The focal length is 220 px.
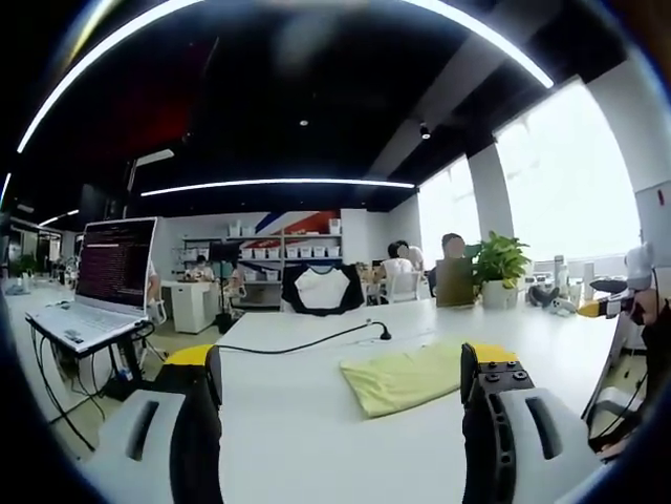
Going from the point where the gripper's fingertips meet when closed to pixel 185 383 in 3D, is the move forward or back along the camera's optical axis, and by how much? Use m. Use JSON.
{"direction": "back", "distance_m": 0.063}

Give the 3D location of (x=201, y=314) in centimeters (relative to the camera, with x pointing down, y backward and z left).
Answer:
(105.6, -293.7, 229.9)

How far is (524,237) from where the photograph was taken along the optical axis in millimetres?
2013

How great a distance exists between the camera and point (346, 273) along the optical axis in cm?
135.6

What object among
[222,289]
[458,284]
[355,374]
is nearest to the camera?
[355,374]

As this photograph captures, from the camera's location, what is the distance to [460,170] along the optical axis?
123.80 inches

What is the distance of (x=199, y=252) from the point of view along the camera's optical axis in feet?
15.85

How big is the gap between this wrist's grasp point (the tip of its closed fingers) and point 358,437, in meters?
0.22

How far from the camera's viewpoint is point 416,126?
8.229 ft

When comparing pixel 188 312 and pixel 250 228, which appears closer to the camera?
pixel 188 312

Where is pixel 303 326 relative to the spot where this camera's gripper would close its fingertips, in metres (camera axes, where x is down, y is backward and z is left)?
(0.264, -0.736, 0.161)

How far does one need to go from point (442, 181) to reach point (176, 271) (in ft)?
21.82

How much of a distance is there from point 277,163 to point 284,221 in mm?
2034

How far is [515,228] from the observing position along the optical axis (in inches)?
84.71

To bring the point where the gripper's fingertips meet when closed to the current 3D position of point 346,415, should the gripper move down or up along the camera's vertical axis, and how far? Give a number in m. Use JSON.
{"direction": "down", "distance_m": 0.205}

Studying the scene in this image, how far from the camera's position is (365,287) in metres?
3.20

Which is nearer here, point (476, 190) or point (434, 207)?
point (476, 190)

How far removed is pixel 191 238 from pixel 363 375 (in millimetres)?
6089

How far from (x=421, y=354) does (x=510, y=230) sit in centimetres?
261.9

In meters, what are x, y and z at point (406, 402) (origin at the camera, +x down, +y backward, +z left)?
(0.243, -0.278, -0.100)

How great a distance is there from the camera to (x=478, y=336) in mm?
539

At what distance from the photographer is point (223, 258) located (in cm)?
346.2

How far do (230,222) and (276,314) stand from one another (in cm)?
497.7

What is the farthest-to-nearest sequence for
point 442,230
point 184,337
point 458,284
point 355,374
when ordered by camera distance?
point 442,230 > point 184,337 > point 458,284 > point 355,374

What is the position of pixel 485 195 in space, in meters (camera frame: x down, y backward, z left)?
(-0.760, -2.592, -2.027)

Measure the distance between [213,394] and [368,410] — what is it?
29.2 centimetres

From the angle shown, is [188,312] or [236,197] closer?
[188,312]
